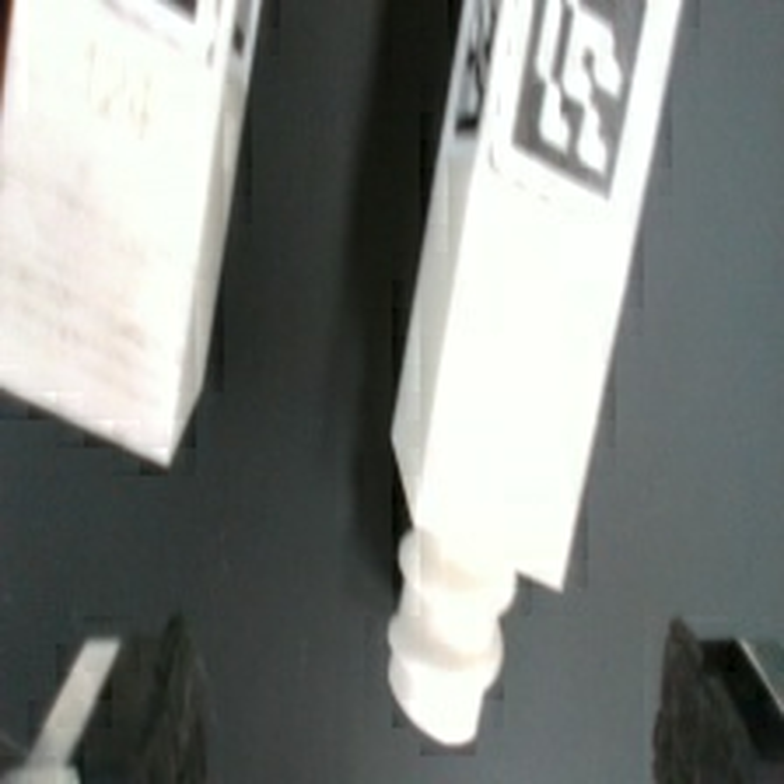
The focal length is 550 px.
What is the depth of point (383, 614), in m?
0.137
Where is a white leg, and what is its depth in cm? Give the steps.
Pixel: (446, 635)
Opposite edges: (390, 630), (501, 648)
Span in the image = sqrt((501 - 390)**2 + (648 - 630)**2) = 112 px
Actual span ~ 2.3 cm
Depth = focal length * actual span / span in the image = 550 * 2.3 / 112 = 11.3 cm
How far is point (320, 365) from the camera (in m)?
0.126
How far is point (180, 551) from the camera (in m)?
0.127
